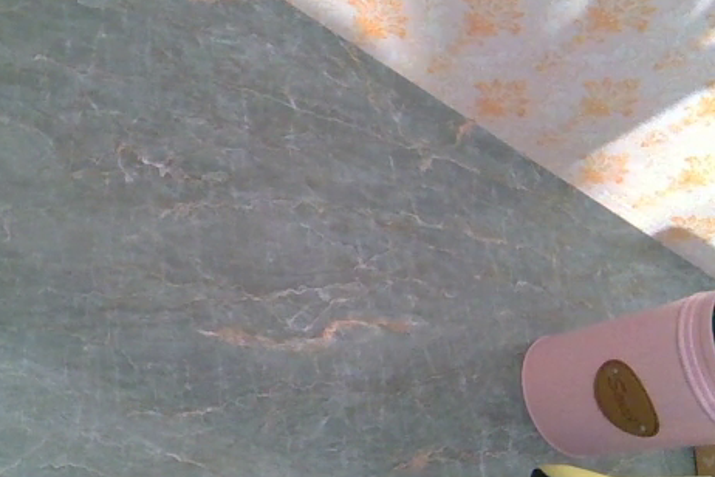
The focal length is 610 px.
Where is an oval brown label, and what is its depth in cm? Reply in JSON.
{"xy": [622, 401], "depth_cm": 43.4}
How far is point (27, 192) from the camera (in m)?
0.37
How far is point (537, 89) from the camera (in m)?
0.56
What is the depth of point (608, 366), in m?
0.45
